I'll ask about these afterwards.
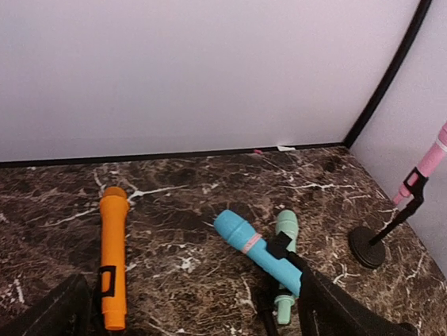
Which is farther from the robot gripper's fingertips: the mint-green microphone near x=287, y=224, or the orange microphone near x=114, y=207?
the mint-green microphone

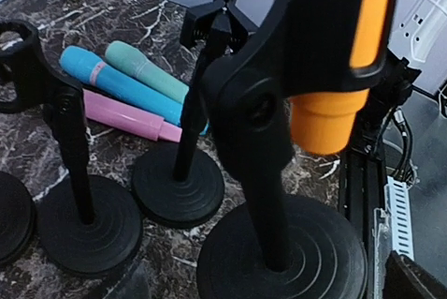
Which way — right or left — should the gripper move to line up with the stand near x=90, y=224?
left

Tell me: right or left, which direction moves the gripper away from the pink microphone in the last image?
right

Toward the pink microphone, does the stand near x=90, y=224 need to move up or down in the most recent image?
up

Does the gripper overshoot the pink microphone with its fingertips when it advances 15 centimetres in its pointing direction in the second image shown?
no

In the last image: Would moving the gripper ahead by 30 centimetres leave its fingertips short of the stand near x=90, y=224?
no

